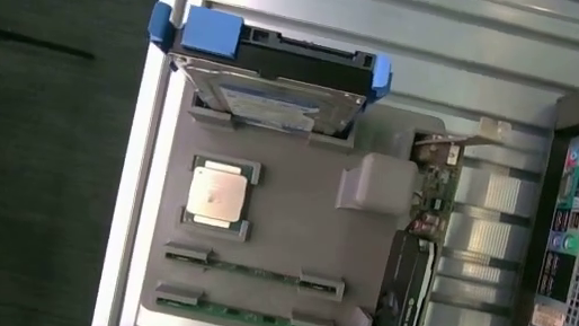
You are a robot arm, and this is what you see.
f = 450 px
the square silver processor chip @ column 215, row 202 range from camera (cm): 35.1
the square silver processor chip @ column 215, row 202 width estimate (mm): 44
